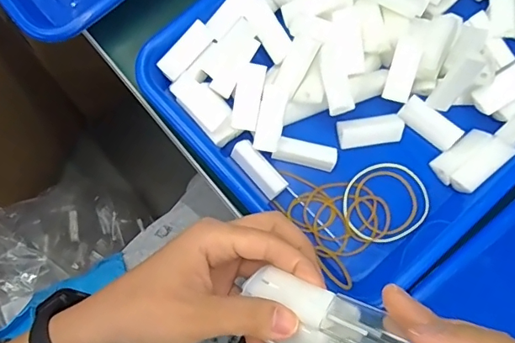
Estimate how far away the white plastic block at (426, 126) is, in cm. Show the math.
Edge pixels: (404, 104), (455, 143)
Actual size: about 4.7 cm
Apparent size = sqrt((455 - 404)^2 + (143 - 104)^2) = 64 px
Focal length: about 470 px
Depth = focal length * actual size / apparent size = 470 * 4.7 / 64 = 34.5 cm
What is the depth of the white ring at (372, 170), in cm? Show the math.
Edge pixels: (342, 203), (430, 203)
Actual size: about 6.5 cm
Apparent size = 430 - 342 = 88 px
Depth = focal length * actual size / apparent size = 470 * 6.5 / 88 = 34.7 cm
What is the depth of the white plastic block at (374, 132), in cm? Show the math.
Edge pixels: (337, 136), (404, 126)
Actual size: about 5.0 cm
Apparent size = sqrt((404 - 337)^2 + (136 - 126)^2) = 68 px
Depth = focal length * actual size / apparent size = 470 * 5.0 / 68 = 34.6 cm
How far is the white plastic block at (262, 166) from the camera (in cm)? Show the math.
Edge pixels: (235, 144), (280, 193)
Actual size: about 4.8 cm
Apparent size = sqrt((280 - 235)^2 + (193 - 144)^2) = 67 px
Depth = focal length * actual size / apparent size = 470 * 4.8 / 67 = 33.7 cm
